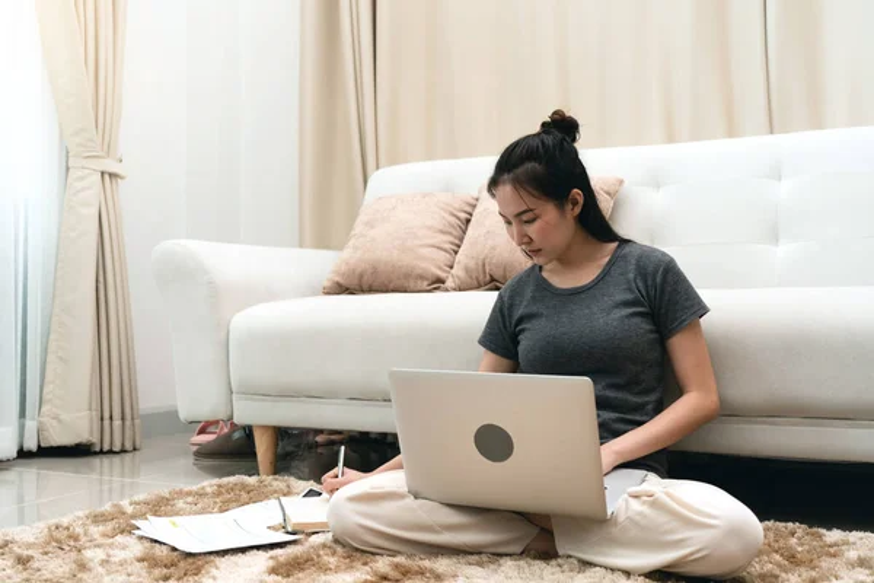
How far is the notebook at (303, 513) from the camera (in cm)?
162.9
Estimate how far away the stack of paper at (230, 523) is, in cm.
156.8
